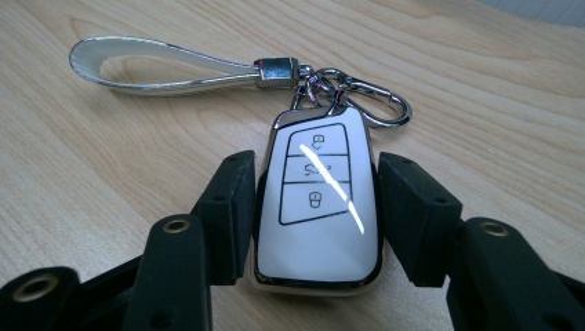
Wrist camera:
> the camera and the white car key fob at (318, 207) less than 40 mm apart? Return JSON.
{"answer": false}
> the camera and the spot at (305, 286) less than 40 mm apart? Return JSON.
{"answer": false}
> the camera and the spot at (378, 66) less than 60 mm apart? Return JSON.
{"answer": false}
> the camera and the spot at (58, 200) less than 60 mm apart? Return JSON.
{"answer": false}
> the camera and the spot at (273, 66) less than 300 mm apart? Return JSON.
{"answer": true}
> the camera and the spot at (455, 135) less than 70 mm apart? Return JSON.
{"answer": false}
